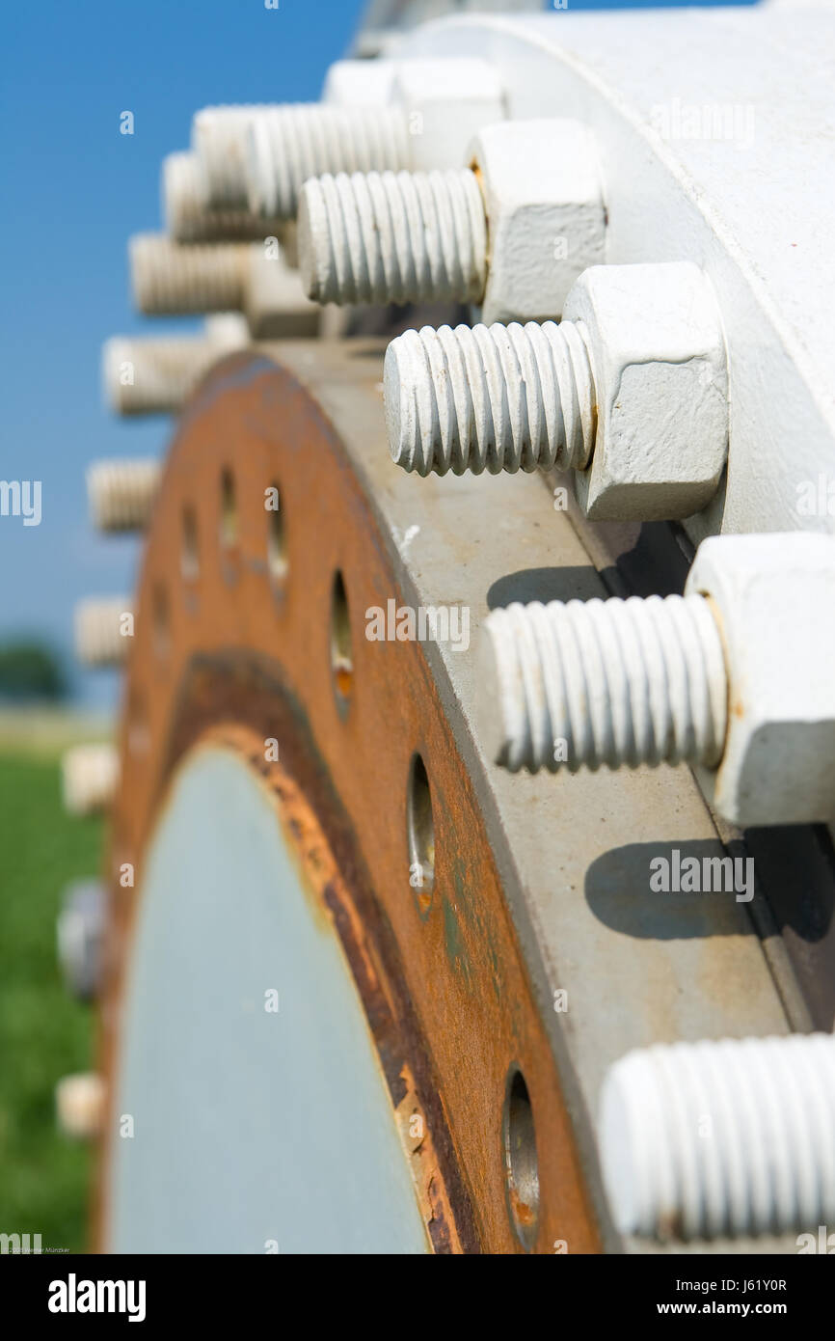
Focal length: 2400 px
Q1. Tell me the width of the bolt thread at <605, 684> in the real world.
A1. Best guess: 2.8 cm.

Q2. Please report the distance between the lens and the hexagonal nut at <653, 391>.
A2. It's roughly 45.3 cm from the lens.

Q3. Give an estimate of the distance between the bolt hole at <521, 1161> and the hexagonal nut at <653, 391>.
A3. My estimate is 14.6 cm.

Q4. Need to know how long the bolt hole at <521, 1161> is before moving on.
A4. around 3.5 cm

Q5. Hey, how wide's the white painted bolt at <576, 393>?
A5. I'd put it at 4.5 cm.

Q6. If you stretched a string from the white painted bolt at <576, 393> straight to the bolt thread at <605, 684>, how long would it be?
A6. I'd say 7.6 cm.

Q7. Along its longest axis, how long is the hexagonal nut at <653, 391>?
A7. close to 4.8 cm

